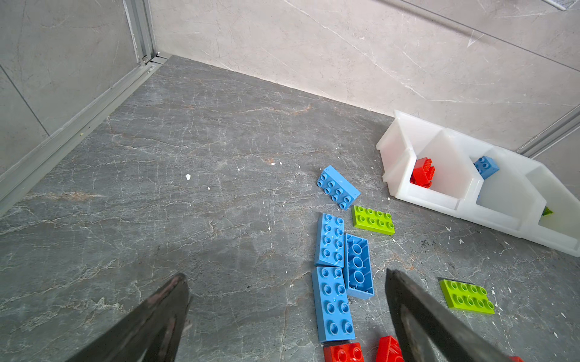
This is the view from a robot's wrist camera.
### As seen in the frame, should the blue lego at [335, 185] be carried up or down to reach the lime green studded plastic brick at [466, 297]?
down

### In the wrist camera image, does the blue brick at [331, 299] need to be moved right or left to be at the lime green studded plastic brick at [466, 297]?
right

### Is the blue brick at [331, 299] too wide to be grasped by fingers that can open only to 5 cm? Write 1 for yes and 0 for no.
0

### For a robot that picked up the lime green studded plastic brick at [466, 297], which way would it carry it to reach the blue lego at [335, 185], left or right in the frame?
left

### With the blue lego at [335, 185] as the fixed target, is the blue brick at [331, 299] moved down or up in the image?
up

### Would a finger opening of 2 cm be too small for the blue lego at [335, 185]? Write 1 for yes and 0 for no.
1

